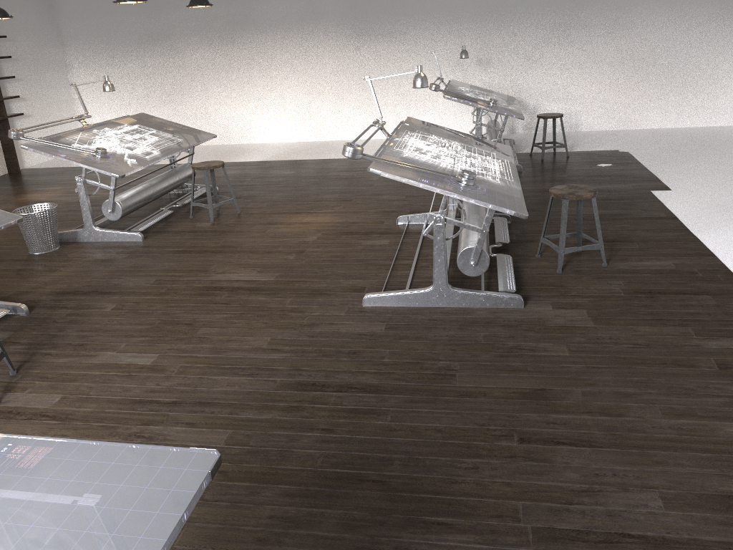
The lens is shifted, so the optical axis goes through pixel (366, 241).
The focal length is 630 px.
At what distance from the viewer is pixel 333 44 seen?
9.69 m

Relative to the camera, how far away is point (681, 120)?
30.2ft

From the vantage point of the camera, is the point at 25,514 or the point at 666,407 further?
the point at 666,407

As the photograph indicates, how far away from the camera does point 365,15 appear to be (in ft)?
31.1

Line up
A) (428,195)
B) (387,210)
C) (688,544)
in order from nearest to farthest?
(688,544) → (387,210) → (428,195)

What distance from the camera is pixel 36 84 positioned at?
32.3ft

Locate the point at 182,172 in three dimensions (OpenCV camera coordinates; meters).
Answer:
(-1.97, -0.75, 6.81)

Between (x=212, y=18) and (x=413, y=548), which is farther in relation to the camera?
(x=212, y=18)

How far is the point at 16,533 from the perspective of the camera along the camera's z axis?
120 cm

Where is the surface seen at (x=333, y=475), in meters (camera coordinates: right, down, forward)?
(-0.13, 0.91, 2.46)

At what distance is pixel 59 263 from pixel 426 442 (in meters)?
3.80

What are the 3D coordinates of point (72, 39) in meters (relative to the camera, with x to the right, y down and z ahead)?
(-4.81, -3.31, 10.38)

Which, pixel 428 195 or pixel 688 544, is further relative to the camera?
pixel 428 195

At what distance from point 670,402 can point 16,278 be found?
14.9 feet

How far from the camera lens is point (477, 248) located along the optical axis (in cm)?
377

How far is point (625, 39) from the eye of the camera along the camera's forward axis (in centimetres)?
899

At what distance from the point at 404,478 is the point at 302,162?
6543 mm

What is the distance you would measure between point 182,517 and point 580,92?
9.23 metres

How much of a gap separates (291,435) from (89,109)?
31.5ft

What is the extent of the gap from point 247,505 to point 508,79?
27.1 feet

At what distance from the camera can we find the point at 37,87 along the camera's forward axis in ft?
32.4

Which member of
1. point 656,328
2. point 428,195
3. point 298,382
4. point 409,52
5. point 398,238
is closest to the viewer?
point 298,382

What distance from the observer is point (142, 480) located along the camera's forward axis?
4.35 ft
